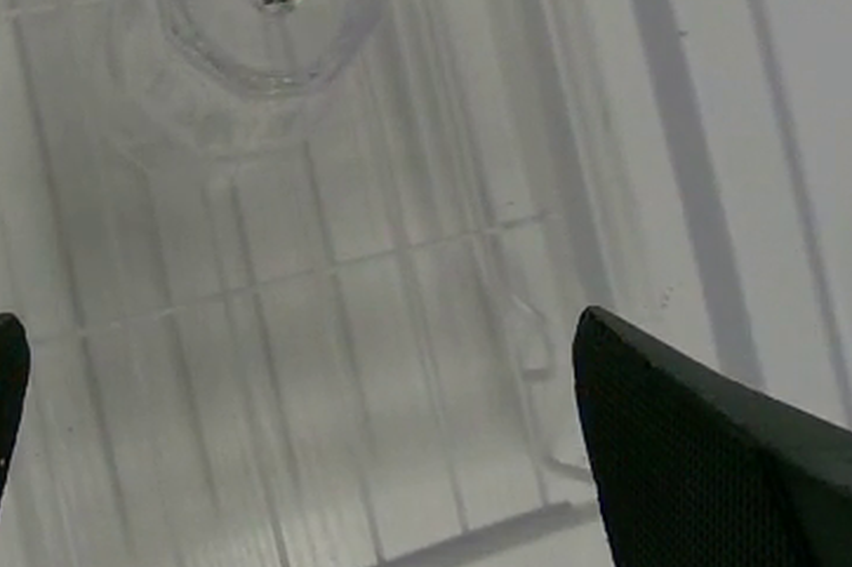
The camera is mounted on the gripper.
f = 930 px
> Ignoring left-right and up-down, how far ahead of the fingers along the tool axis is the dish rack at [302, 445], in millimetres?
Estimated 49 mm.
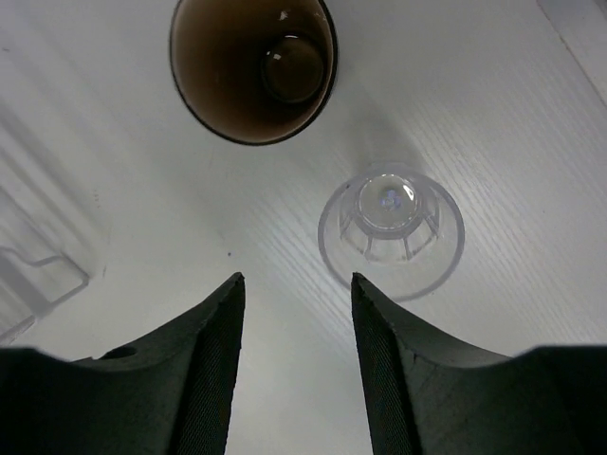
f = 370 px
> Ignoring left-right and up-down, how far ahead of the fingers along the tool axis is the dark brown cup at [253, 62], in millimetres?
Estimated 129 mm.
